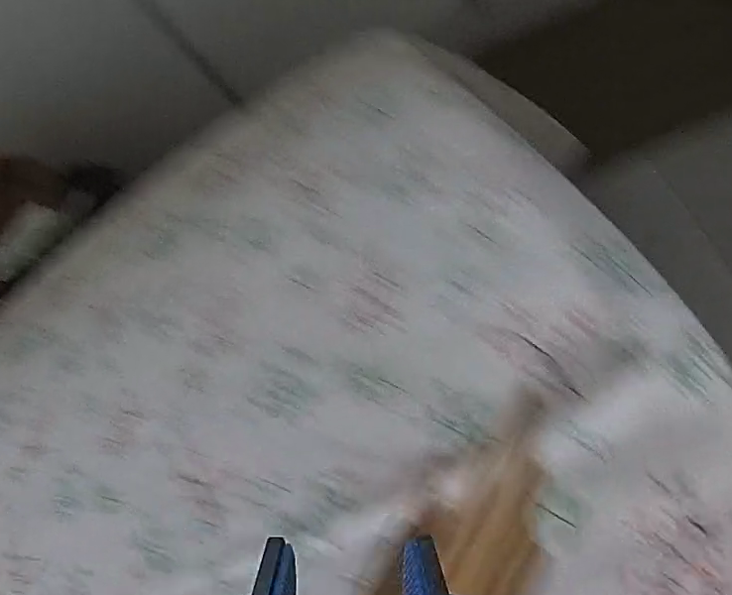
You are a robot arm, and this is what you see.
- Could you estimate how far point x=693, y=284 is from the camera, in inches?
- Around 22.9 inches.
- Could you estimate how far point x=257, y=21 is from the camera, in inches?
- About 33.6 inches from the camera.
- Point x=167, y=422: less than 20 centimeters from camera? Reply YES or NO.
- NO
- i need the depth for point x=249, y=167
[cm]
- The camera is 48.4 centimeters from point x=249, y=167.
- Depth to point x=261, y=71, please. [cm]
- It's 91.7 centimeters away.
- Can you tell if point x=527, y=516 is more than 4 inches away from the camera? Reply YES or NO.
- YES
